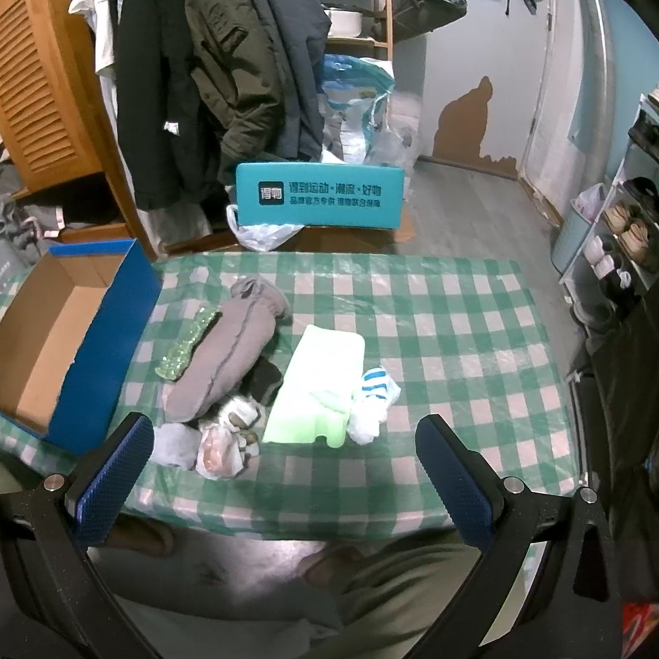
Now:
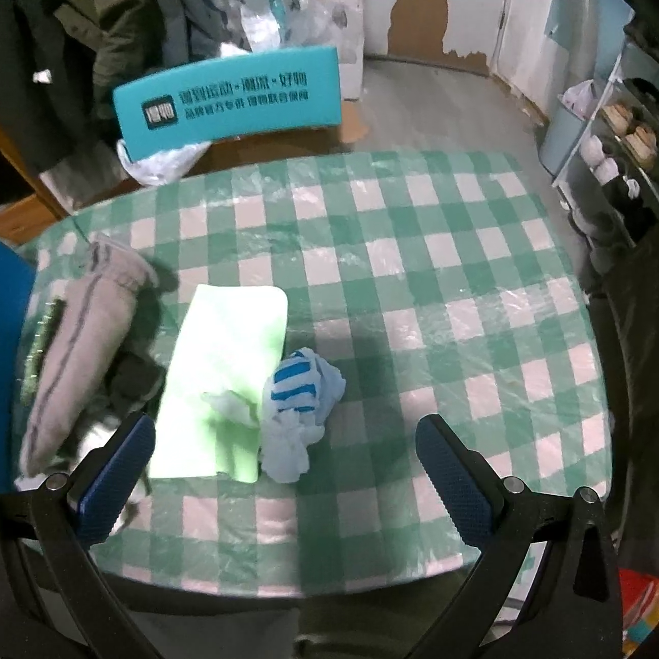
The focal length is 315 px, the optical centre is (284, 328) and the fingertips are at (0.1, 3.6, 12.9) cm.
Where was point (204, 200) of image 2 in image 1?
[313, 270]
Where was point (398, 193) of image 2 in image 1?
[437, 285]
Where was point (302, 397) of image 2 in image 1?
[380, 389]
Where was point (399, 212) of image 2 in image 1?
[436, 298]
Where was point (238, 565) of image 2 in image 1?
[325, 501]
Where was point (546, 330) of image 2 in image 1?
[525, 376]
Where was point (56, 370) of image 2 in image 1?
[227, 352]
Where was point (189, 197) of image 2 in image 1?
[302, 266]
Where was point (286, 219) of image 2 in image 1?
[366, 293]
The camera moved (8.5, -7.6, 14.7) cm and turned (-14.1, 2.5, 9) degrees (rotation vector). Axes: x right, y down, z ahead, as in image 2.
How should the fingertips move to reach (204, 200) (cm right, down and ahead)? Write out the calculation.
In image 1: (313, 270)
Lens distortion: too large to triangulate
Estimated depth: about 30.3 cm
Right of the camera: about -8.4 cm
Down from the camera: about -13.4 cm
Offset = (right, down, depth) - fingertips = (-8.4, -13.4, 30.3) - (0.1, 3.6, 12.9) = (-8.5, -17.0, 17.4) cm
Between the fingers? no
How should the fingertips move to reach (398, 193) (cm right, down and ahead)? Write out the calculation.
In image 1: (437, 285)
Lens distortion: too large to triangulate
Estimated depth: about 28.3 cm
Right of the camera: about 11.6 cm
Down from the camera: about -13.7 cm
Offset = (right, down, depth) - fingertips = (11.6, -13.7, 28.3) - (0.1, 3.6, 12.9) = (11.5, -17.3, 15.4) cm
Between the fingers? no
